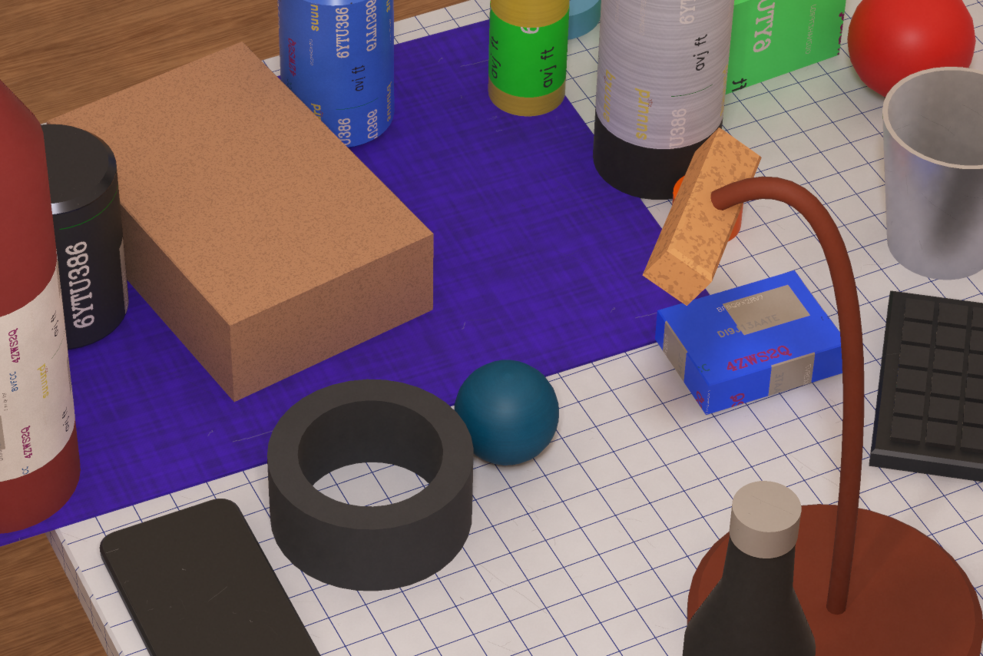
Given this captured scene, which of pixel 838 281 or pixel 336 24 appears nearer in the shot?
pixel 838 281

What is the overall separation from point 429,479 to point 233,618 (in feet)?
0.47

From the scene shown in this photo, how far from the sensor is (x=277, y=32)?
3.05 metres

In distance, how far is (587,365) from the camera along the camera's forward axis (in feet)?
5.54

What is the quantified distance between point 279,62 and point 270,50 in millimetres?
1167

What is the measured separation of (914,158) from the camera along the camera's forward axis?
1.68 metres

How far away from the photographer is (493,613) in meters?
1.56

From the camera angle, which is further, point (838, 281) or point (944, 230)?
point (944, 230)

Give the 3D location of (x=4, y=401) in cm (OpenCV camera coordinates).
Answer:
(-24.6, 3.7, 152.1)

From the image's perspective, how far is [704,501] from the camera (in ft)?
5.30

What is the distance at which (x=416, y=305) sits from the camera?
1.70m

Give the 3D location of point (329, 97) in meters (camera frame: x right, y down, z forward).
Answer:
(-0.096, -0.136, 1.777)

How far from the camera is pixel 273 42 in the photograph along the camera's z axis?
3041mm

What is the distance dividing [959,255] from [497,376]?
0.30 meters

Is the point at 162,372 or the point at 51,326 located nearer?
the point at 51,326

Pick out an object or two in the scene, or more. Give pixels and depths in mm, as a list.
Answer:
- ball (508, 412): 1592 mm

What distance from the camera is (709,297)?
5.548ft

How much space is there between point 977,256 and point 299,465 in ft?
1.41
